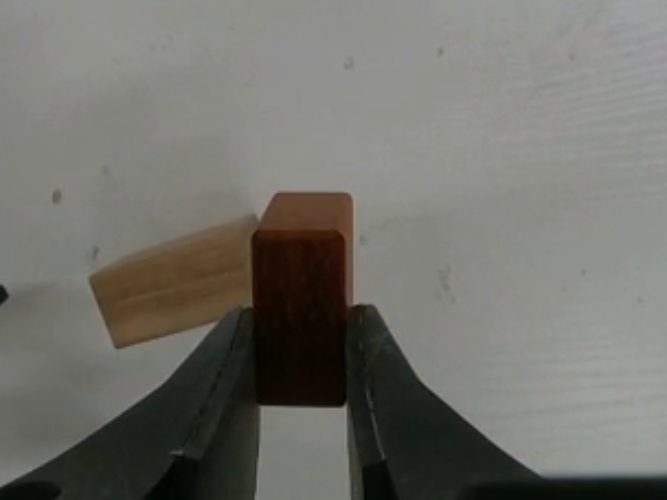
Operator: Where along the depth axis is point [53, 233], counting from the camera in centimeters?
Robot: In this image, the depth of point [53, 233] is roughly 34.7 cm.
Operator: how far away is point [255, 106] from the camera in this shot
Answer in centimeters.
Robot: Relative to the camera, point [255, 106] sits at a depth of 31.6 cm.
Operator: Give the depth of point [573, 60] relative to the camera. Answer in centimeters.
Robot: In this image, the depth of point [573, 60] is roughly 28.7 cm.
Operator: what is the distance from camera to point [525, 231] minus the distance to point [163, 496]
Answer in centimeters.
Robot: The difference in camera distance, point [525, 231] minus point [163, 496], is 23.2 cm.
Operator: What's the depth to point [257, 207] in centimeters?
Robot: From the lens, point [257, 207] is about 32.5 cm away.
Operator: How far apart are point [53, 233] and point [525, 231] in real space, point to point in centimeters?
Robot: Between point [53, 233] and point [525, 231], the distance is 18.4 cm.
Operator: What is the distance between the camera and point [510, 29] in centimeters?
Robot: In this image, the depth of point [510, 29] is roughly 29.0 cm.
